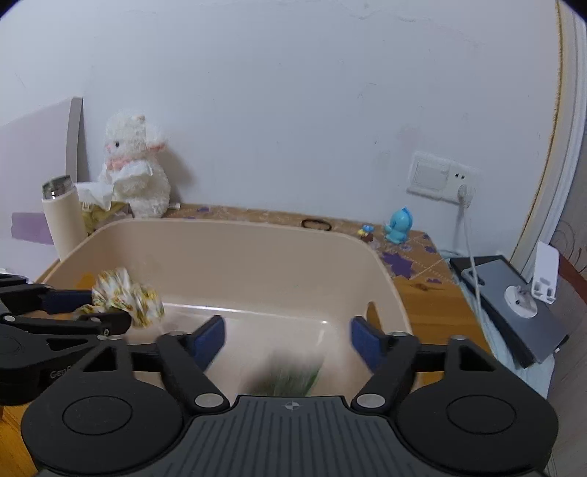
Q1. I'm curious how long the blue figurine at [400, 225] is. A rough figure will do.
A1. At its longest, the blue figurine at [400, 225] measures roughly 75 millimetres.

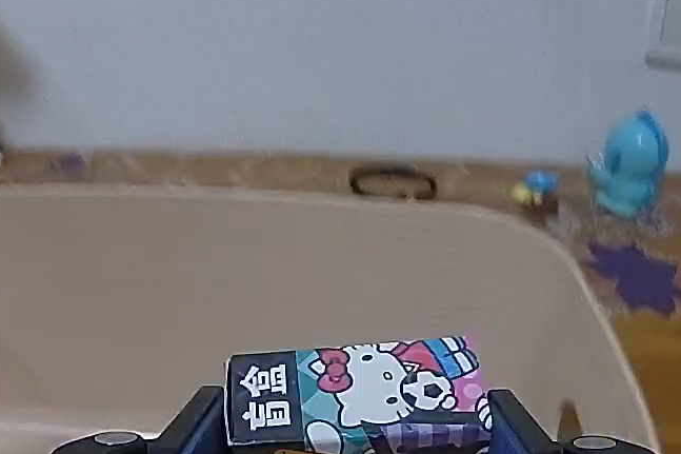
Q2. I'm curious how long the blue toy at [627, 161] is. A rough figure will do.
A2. At its longest, the blue toy at [627, 161] measures roughly 75 millimetres.

